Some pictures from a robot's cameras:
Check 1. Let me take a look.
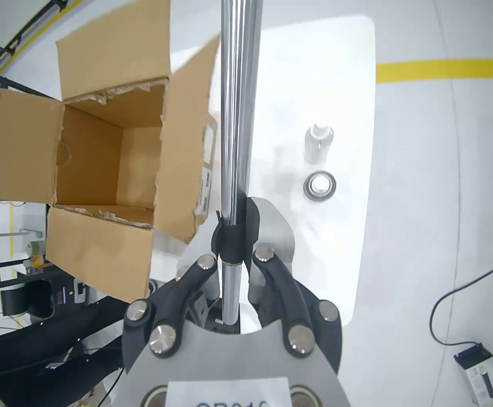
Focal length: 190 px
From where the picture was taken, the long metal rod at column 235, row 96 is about 8.3 cm away.
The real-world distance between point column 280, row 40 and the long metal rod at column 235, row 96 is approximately 42.4 cm.
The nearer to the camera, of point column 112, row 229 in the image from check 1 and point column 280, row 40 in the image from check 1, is point column 112, row 229 in the image from check 1.
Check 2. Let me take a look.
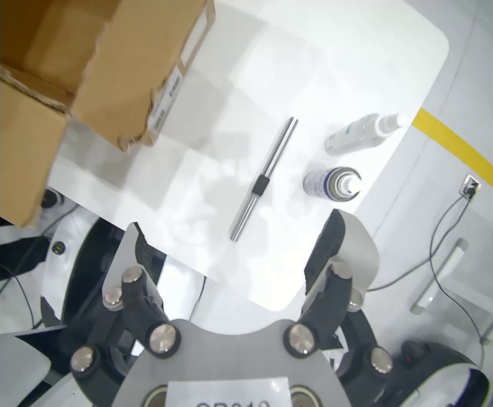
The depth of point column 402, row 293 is 94.8 cm.
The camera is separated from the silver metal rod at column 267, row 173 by 31.5 cm.
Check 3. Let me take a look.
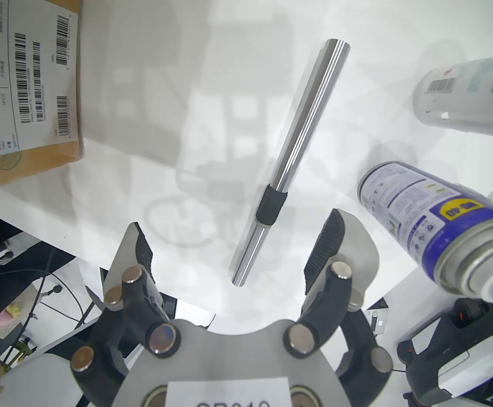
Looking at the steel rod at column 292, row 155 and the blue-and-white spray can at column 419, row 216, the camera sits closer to the blue-and-white spray can.
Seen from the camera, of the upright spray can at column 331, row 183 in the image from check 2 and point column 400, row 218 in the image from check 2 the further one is point column 400, row 218 in the image from check 2.
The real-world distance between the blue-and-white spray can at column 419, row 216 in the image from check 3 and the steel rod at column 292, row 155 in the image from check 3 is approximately 8.7 cm.
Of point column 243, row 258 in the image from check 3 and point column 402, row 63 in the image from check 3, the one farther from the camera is point column 243, row 258 in the image from check 3.
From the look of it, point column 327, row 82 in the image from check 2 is 30.0 cm from the camera.
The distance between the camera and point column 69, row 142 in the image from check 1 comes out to 39.5 cm.
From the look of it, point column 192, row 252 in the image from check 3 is 21.9 cm from the camera.
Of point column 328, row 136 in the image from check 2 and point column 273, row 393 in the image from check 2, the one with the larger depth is point column 328, row 136 in the image from check 2.
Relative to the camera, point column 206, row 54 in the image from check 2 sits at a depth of 30.0 cm.
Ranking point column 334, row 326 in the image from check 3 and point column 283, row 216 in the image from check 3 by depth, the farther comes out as point column 283, row 216 in the image from check 3.
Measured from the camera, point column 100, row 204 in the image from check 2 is 33.9 cm away.
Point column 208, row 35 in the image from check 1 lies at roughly 115.1 cm from the camera.
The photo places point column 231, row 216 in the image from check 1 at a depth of 11.3 cm.
